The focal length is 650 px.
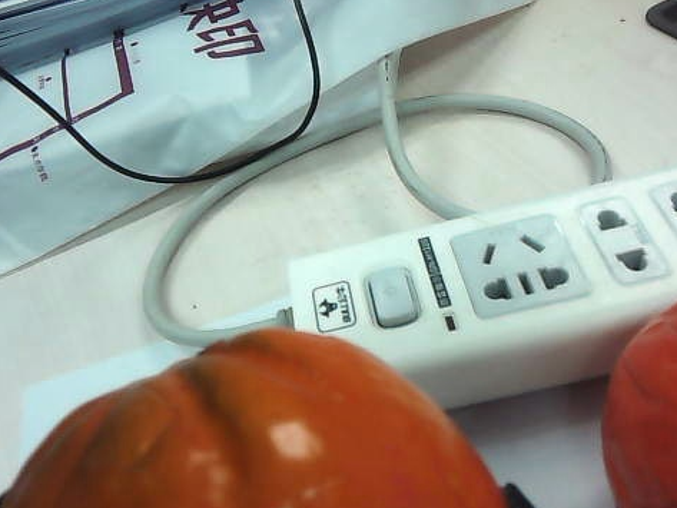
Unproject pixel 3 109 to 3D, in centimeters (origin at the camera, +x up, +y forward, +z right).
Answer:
(7.7, 34.3, -17.8)

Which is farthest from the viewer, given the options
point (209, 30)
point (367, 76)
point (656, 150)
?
point (209, 30)

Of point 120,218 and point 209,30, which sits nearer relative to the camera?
point 120,218

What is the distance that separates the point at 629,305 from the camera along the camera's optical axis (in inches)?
7.37

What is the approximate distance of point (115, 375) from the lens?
25.3 centimetres

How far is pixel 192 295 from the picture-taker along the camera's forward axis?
27.1 cm

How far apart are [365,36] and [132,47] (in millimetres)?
138

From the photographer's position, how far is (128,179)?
306 mm

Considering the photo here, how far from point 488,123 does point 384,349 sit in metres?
0.149

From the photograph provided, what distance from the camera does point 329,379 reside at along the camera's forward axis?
0.282ft

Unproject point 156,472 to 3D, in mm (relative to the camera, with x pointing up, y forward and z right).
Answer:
(-24, 73, -20)

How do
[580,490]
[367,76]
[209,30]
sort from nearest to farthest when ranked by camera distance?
1. [580,490]
2. [367,76]
3. [209,30]

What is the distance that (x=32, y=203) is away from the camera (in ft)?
1.008

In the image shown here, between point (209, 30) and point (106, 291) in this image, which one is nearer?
point (106, 291)

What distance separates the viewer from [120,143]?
303 millimetres

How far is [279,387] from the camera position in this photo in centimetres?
8.3

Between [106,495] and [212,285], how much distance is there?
7.96 inches

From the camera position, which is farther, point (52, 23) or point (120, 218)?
point (52, 23)

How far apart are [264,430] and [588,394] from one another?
0.528 feet

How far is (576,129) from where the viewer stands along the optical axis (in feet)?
0.914

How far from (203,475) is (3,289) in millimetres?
265

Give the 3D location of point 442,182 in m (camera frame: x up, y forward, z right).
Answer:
(0.031, 0.283, 0.045)

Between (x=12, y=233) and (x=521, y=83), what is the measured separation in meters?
0.254
